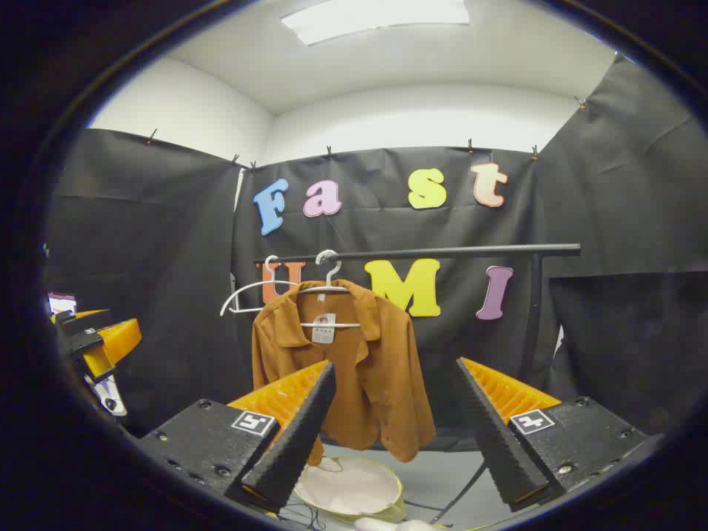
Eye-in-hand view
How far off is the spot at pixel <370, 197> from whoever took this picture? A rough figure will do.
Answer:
4 ft
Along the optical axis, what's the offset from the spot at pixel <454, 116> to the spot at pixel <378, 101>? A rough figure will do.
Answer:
1 ft
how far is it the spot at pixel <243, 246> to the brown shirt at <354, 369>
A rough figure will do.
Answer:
4 ft
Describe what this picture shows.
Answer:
A fisheye view shows an open gripper with black and orange fingers facing a brown garment on a hanger, with colourful letters on black curtains behind it.
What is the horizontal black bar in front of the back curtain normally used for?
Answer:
It is normally used for hanging clothes.
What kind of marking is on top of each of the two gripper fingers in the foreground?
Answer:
Each has a square black-and-white marker on it.
